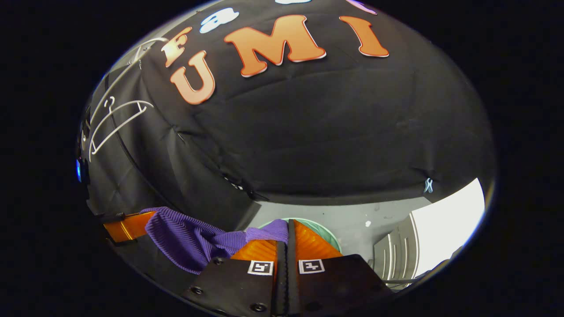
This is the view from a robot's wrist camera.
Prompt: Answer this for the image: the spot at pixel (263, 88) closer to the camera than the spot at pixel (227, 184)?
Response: Yep.

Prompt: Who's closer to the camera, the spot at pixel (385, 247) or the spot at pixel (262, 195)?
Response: The spot at pixel (385, 247).

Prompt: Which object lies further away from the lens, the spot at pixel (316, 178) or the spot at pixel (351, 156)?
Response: The spot at pixel (316, 178).

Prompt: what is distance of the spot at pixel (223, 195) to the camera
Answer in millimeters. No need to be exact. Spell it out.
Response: One thousand fifty-one millimetres.

